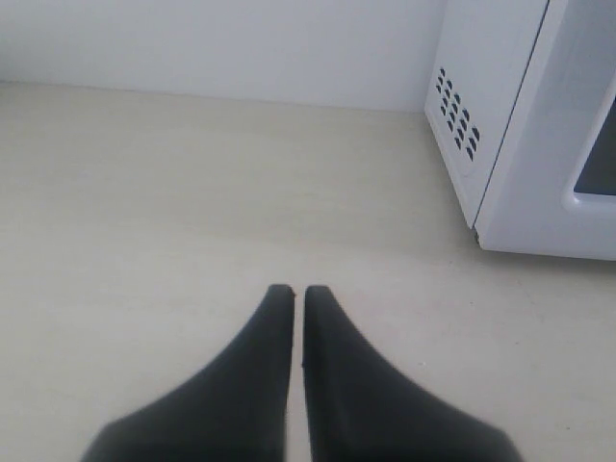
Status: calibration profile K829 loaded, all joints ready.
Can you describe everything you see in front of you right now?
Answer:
I see a mostly empty, pale beige surface with a white wall or panel behind it. On the right is part of a white, box-like object with a dark front panel and small holes in its side. My two dark gripper fingers reach in from the bottom of the view.
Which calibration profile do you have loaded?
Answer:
Profile K829
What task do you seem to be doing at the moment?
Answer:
No clear task is visible, as my gripper is just over an empty stretch of the surface.
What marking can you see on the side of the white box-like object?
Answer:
Rows of small dark holes
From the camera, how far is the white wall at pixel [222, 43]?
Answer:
~24.4 inches
